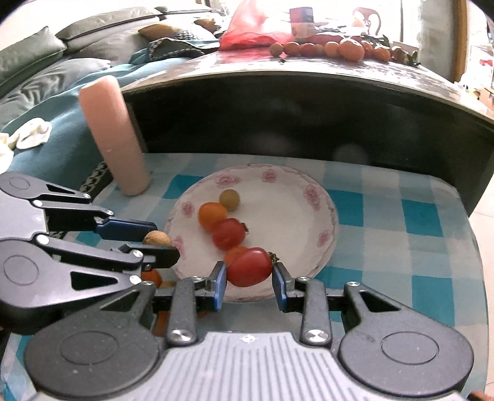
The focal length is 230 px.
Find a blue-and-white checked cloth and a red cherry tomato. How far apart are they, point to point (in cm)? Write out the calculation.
Blue-and-white checked cloth: pixel (401, 222), depth ≈ 23.1 cm
Red cherry tomato: pixel (250, 267), depth ≈ 13.4 cm
Gap across the image ≈ 18.4 cm
Depth gap = 23.1 - 13.4 = 9.7 cm
Total distance = √(gap across the image² + depth gap²) = √(18.4² + 9.7²) = 20.8 cm
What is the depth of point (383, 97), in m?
0.211
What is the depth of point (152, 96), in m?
0.310
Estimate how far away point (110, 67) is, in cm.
70.9
